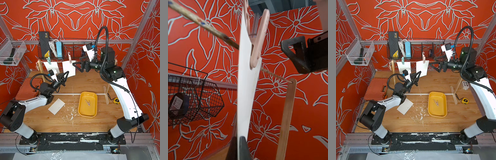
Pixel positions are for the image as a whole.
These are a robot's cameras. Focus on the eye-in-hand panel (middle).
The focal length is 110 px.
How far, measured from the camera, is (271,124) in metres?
0.72

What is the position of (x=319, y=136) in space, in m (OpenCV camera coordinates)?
(0.367, 0.279, 0.595)

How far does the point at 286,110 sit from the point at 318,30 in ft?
1.70

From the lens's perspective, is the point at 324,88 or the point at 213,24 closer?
the point at 213,24

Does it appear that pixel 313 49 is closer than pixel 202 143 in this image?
Yes

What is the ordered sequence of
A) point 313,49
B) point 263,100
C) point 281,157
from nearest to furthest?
point 313,49
point 281,157
point 263,100

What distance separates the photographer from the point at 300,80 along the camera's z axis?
2.182 feet

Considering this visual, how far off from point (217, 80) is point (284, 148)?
438mm

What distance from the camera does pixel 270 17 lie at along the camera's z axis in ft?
2.66

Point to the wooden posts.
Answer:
[285, 121]

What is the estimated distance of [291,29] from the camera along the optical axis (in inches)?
28.58

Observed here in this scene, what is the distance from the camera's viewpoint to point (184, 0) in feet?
1.30

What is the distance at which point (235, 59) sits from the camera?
2.378 feet

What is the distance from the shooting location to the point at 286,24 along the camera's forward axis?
74.3 cm

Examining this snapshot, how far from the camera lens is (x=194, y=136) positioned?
52.2cm

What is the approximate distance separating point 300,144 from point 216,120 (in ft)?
1.64

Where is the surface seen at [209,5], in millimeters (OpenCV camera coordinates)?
(-182, -328, 495)

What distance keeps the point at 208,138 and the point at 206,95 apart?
0.822 ft
